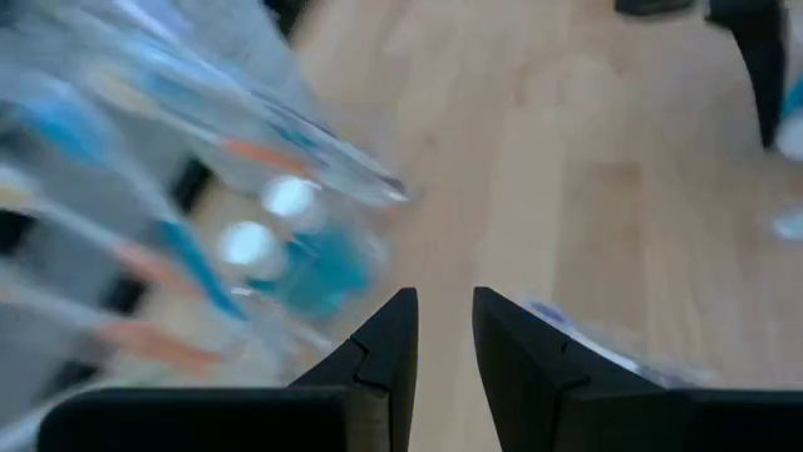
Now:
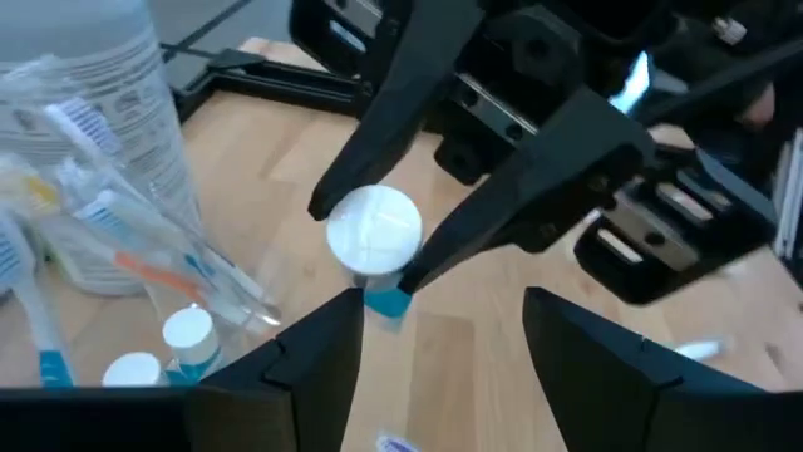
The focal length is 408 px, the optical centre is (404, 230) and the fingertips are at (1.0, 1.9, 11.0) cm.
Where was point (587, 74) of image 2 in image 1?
out of view
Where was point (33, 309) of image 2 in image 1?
[140, 183]
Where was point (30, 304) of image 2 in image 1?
[135, 178]
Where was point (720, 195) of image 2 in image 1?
out of view
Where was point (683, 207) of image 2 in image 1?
out of view
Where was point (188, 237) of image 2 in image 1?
[268, 105]
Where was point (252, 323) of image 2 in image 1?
[377, 199]
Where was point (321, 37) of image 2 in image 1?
out of view
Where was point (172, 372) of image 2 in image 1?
[289, 243]
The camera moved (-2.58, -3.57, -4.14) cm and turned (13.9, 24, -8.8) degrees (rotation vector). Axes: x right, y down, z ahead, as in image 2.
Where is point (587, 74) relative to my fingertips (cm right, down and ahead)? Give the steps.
In image 1: out of view, so can't triangulate
Depth ≈ 13.5 cm
Right of the camera = (x - centre x) × depth / focal length = (587 - 404) × 13.5 / 408 = 6.1 cm
Down from the camera = (y - centre y) × depth / focal length = (74 - 230) × 13.5 / 408 = -5.2 cm
From the fingertips = (right, down, depth) - fingertips = (6.1, -5.2, 13.5) - (1.0, 1.9, 11.0) = (5.1, -7.1, 2.5) cm
Between the fingers? no
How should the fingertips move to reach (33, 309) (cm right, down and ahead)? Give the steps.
In image 1: (140, 183)
Lens distortion: small
Without the rotation = (140, 183) rotated by (-13.9, -24, 8.8) degrees = (-202, 207)
Parallax in x = -202 - 33 = -235 px
Pixels from centre = -202 - 404 = -606 px
Depth = (focal length × move right - pixels from centre × move ahead) / parallax = (408 × (-2.58) - (-606) × (-4.14)) / (-235) = (-1052.64 - 2508.84) / (-235) = -3561.48 / (-235) = 15.2 cm
Right of the camera ≈ -14.1 cm
Down from the camera ≈ 3.0 cm
From the fingertips = (right, down, depth) - fingertips = (-14.1, 3.0, 15.2) - (1.0, 1.9, 11.0) = (-15.1, 1.1, 4.2) cm
Between the fingers? no
